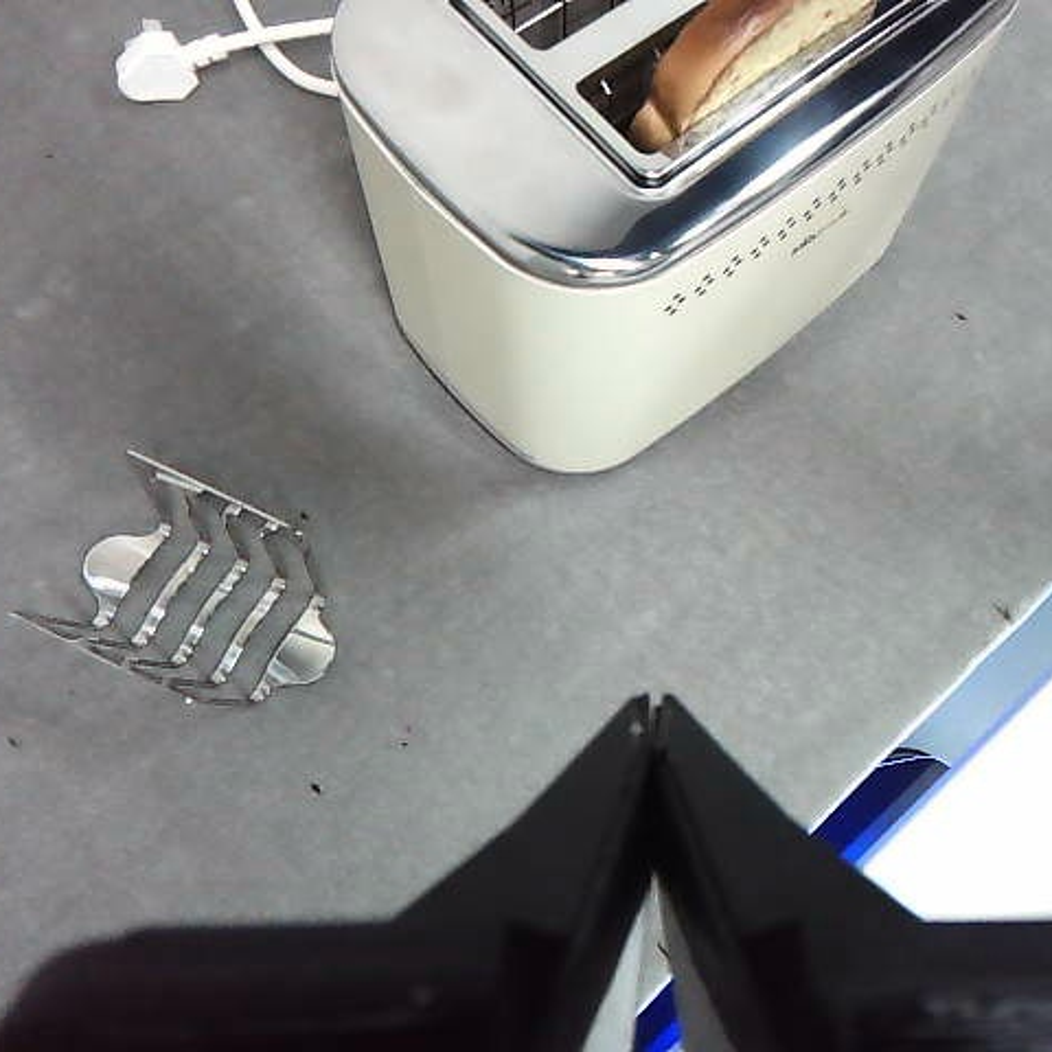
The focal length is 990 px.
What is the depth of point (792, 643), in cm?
46.2
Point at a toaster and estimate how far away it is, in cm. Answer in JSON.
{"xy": [588, 283], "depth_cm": 31.4}
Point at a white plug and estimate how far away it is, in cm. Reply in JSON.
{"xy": [156, 71], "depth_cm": 51.4}
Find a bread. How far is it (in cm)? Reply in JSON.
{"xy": [735, 42], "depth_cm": 32.3}
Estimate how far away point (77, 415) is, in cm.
46.3
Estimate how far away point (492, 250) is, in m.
0.31
